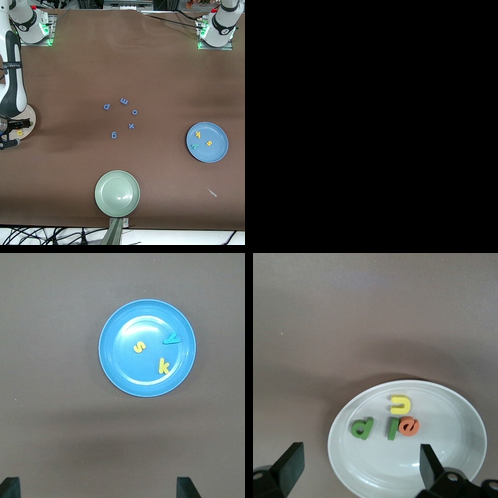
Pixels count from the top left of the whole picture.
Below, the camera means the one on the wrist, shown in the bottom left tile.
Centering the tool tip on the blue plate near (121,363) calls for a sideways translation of 0.020 meters right.
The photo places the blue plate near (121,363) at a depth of 0.555 meters.
